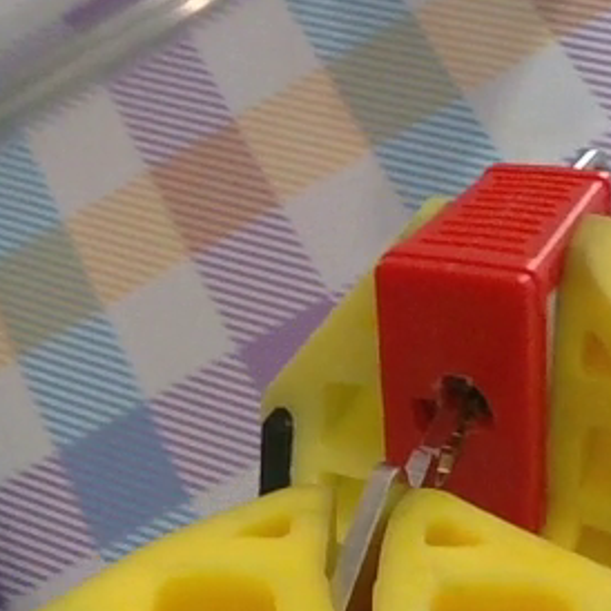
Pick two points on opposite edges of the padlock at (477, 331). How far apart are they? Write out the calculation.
Real span ≈ 2.4 cm
Edges: (378, 309), (552, 348)
Span in pixels = √((552 - 378)² + (348 - 309)²) = 178 px
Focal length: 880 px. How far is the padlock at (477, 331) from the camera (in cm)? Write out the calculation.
Depth = focal length · real span / span in pixels = 880 · 2.4 / 178 = 11.9 cm
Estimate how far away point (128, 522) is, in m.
0.704
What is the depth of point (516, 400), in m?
0.113
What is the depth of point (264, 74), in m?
0.758
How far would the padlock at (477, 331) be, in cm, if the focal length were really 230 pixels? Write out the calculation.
Depth = focal length · real span / span in pixels = 230 · 2.4 / 178 = 3.1 cm
